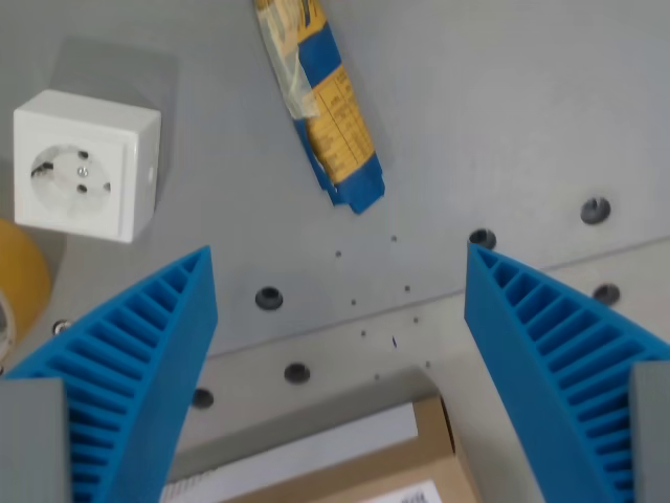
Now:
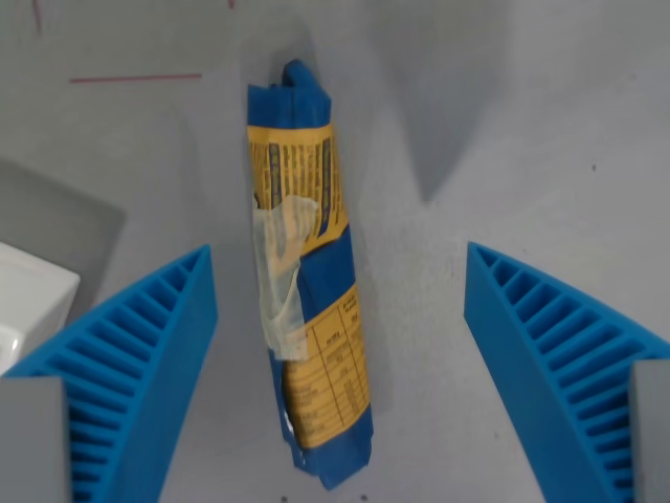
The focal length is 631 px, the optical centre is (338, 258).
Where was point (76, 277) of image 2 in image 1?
[157, 112]
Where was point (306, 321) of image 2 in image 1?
[312, 87]
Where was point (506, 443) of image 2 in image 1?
[484, 169]
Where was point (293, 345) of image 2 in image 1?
[308, 105]
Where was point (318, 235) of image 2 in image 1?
[305, 25]
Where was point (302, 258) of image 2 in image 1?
[298, 44]
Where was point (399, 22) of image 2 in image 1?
out of view
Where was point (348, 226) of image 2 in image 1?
[327, 22]
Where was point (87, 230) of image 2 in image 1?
[156, 75]
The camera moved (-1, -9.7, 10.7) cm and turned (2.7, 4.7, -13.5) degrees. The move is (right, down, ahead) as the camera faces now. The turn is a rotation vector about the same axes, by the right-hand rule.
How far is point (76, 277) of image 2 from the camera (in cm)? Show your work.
Same point in image 1: (157, 112)
Lens distortion: small
With the camera's turn undone = (157, 112) rotated by (-2.7, -4.7, 13.5) degrees = (139, 95)
Disparity in y = 95 - 277 = -182 px
Pixels from centre = 95 - 258 = -163 px
Depth = (focal length * move down - pixels from centre * move ahead) / disparity = (631 * (-9.7) - (-163) * 10.7) / (-182) = (-6120.7 - (-1744.1)) / (-182) = -4376.6 / (-182) = 24.0 cm
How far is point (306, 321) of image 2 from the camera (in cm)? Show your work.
Same point in image 1: (312, 87)
Lens distortion: small
With the camera's turn undone = (312, 87) rotated by (-2.7, -4.7, 13.5) degrees = (298, 110)
Disparity in y = 110 - 321 = -211 px
Pixels from centre = 110 - 258 = -148 px
Depth = (focal length * move down - pixels from centre * move ahead) / disparity = (631 * (-9.7) - (-148) * 10.7) / (-211) = (-6120.7 - (-1583.6)) / (-211) = -4537.1 / (-211) = 21.5 cm
